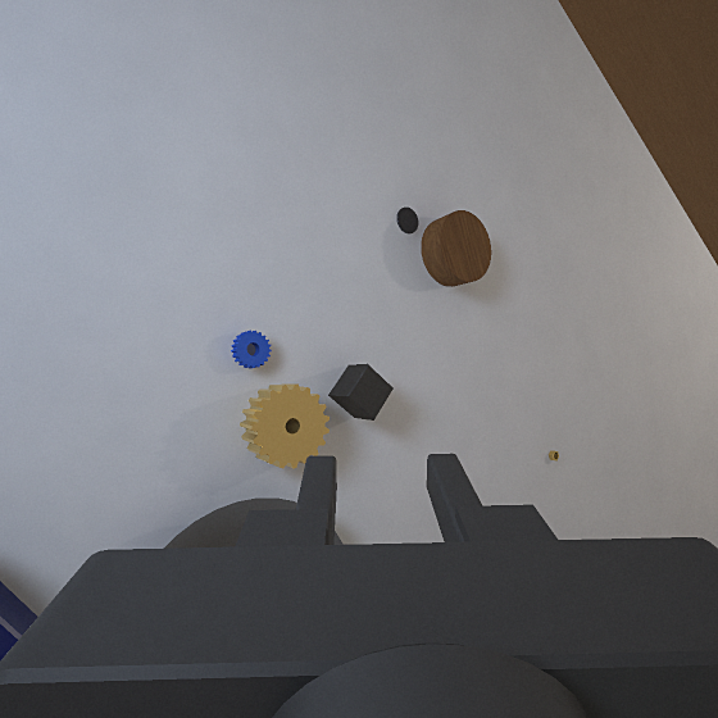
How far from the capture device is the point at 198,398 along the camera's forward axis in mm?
265

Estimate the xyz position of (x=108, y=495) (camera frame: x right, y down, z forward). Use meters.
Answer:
(-0.137, 0.074, 0.238)

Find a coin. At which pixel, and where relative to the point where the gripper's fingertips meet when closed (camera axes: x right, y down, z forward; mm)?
(407, 219), offset (31, -153, 203)

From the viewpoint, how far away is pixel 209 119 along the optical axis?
276 millimetres

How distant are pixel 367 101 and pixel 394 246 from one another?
0.114m

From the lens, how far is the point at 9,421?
21.7 centimetres

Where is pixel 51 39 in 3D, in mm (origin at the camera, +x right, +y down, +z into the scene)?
(-164, -171, 233)

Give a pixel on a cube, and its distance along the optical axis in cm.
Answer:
[360, 391], 29.5 cm

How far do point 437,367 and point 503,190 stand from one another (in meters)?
0.194

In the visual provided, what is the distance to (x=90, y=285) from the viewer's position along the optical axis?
9.37 inches

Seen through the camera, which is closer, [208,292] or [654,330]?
[208,292]

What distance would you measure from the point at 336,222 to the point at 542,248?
0.810 feet

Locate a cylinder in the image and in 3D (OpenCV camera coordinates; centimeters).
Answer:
[457,249], at (8.0, -8.9, 35.6)

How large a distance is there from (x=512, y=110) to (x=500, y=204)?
0.102 metres

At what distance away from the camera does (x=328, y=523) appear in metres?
0.114

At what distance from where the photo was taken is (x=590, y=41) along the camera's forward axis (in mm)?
2149

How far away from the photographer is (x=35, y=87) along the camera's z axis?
0.750 feet

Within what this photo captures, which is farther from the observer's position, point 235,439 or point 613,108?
point 613,108

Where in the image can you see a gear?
[273, 425]

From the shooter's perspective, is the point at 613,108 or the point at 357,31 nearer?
the point at 357,31

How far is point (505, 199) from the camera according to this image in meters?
0.427
